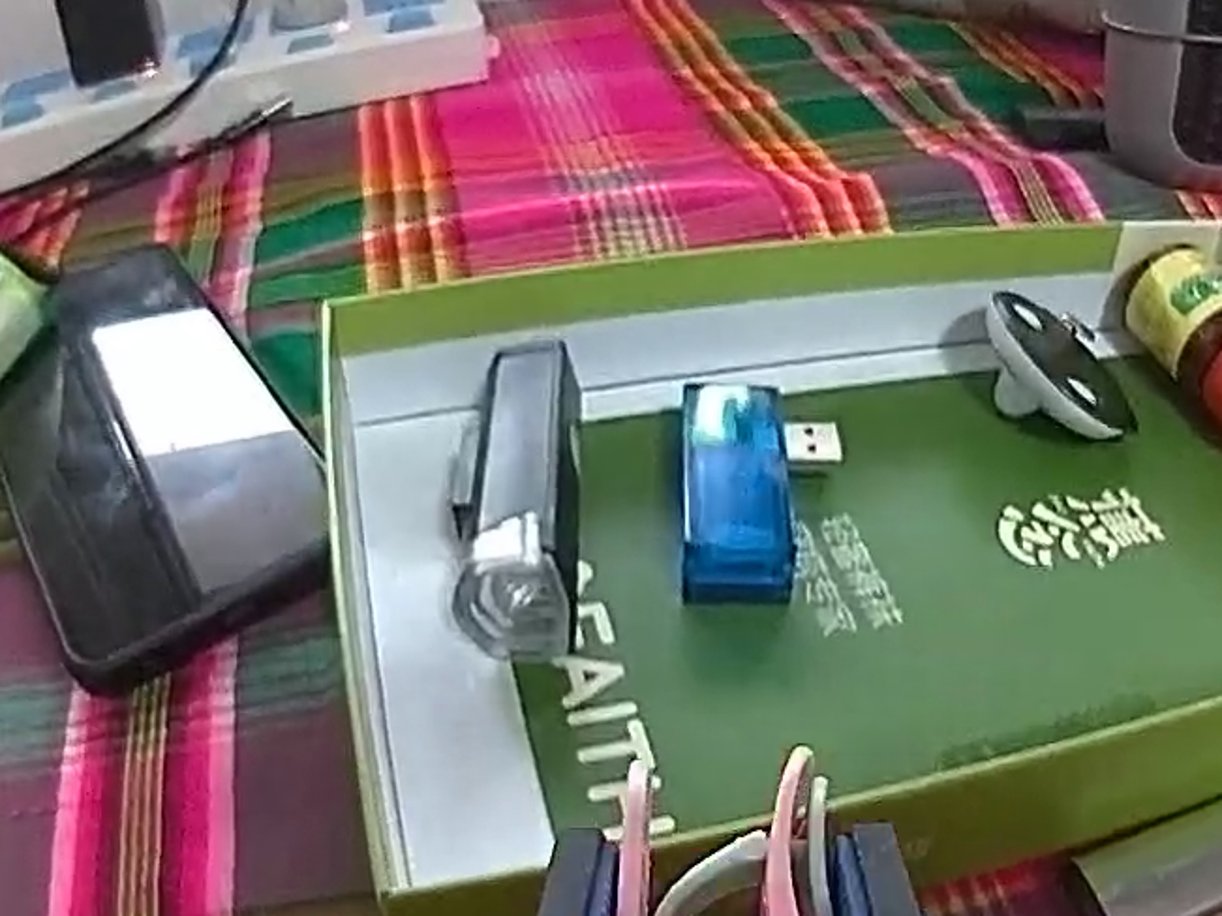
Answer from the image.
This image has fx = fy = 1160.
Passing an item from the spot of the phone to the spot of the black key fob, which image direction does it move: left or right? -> right
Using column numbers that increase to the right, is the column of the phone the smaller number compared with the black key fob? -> yes
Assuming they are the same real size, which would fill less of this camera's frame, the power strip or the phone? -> the power strip
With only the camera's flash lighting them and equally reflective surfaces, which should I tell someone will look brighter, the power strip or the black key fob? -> the black key fob
